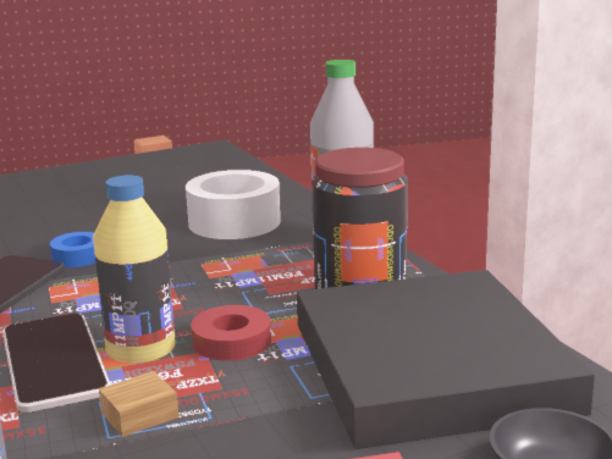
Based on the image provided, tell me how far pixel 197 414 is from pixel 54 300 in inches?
10.53

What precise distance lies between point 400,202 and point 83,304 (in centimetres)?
32.2

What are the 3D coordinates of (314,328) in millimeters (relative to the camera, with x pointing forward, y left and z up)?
(771, -7, -82)

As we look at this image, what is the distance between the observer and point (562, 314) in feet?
5.68

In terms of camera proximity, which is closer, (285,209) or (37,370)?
(37,370)

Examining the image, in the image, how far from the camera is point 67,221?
1.13 m

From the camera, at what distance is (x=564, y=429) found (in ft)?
2.17

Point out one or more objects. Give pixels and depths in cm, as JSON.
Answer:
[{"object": "block", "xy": [138, 403], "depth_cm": 69.4}, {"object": "phone", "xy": [5, 285], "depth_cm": 93.5}]

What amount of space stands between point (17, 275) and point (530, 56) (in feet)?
3.07

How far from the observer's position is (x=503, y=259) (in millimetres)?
1699

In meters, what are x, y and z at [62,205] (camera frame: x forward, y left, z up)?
(1.183, 0.308, 0.030)

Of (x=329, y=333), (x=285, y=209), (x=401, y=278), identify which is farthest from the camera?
(x=285, y=209)

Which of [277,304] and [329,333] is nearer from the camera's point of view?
[329,333]

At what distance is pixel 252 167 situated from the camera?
1.31 m

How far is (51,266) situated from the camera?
3.201 ft

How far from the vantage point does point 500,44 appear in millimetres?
1594

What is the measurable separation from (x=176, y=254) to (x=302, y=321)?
24.6 centimetres

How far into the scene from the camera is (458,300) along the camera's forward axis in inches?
31.90
